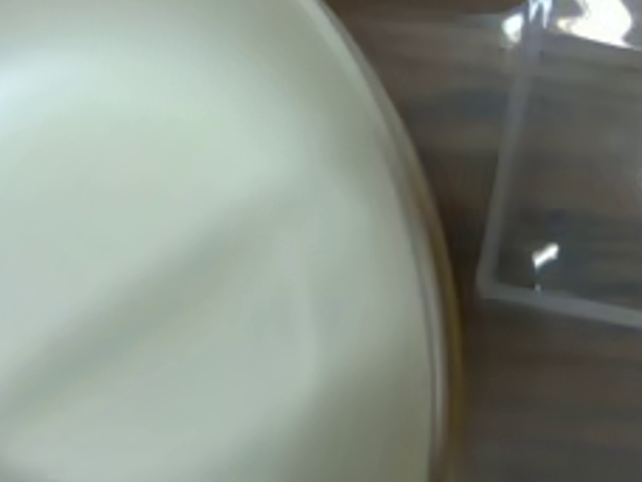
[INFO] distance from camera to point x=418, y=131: 0.198 m
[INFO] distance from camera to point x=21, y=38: 0.193 m
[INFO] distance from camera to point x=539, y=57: 0.190 m
